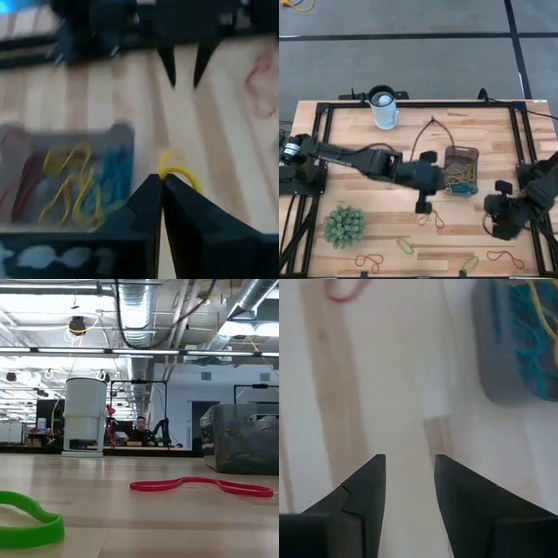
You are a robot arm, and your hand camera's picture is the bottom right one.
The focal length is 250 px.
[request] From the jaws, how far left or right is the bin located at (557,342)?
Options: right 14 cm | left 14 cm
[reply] right 14 cm
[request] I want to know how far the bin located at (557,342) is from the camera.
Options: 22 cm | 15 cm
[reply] 22 cm
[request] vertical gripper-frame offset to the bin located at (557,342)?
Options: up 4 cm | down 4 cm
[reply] up 4 cm
